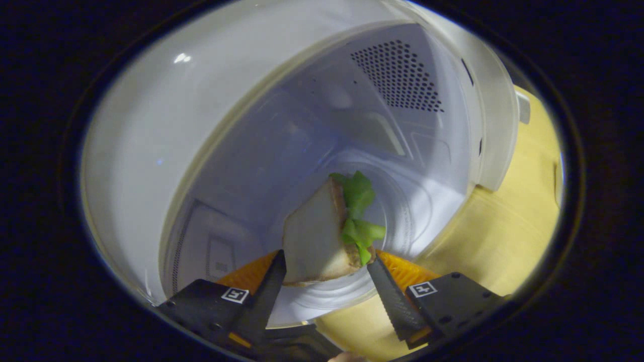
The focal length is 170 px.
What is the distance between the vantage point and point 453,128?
6.9cm

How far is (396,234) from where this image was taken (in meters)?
0.147

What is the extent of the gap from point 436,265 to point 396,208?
9.2cm

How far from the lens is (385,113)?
0.114m

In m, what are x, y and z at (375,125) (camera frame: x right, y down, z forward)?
(0.052, -0.067, 0.144)

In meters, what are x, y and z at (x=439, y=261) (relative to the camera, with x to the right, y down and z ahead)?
(0.126, 0.095, 0.120)

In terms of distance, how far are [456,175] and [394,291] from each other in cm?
11.7

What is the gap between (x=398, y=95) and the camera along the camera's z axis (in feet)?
0.276

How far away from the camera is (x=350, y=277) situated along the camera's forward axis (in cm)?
14.1

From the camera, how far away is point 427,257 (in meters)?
0.134

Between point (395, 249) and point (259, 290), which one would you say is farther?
point (395, 249)

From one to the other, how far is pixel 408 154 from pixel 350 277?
15.8cm

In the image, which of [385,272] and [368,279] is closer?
[385,272]

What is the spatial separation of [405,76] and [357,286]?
0.671ft

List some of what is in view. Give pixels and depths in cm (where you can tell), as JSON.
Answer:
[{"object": "triangular sandwich", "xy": [317, 241]}, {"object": "perforated cavity wall", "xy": [397, 75], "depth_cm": 6.5}, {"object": "glass turntable", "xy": [402, 221]}]

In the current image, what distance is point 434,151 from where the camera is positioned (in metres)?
0.106

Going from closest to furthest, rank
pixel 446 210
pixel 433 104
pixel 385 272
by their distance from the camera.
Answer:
pixel 433 104
pixel 385 272
pixel 446 210

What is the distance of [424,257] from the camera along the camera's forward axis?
0.450 feet
